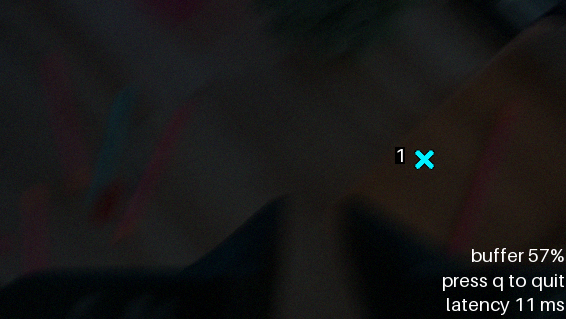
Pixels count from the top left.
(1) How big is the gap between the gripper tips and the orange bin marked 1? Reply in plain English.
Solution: Distance from the claw tips to the orange bin marked 1 is estimated at 24.2 cm.
